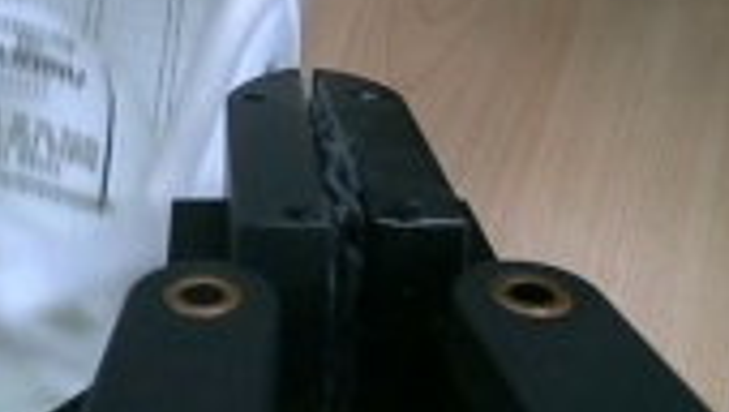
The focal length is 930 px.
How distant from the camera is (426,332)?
0.084 metres

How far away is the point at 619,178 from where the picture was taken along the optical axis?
297 mm

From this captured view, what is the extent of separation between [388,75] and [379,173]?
7.28 inches

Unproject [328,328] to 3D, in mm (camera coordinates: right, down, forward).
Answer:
(-3, 10, 82)

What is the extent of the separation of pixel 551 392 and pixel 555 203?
0.219 metres

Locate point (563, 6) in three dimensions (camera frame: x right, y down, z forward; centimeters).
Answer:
(6.4, -6.6, 31.6)

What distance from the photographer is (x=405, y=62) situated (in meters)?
0.274

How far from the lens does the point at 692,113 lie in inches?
12.78

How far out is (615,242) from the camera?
286 millimetres

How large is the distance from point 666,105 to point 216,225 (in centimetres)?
25.8

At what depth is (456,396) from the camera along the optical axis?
81 mm

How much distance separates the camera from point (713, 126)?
32.7 centimetres

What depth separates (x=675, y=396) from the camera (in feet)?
0.220

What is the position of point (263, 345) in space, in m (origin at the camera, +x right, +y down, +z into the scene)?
(-0.008, 0.010, 0.068)

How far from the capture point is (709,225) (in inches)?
12.12
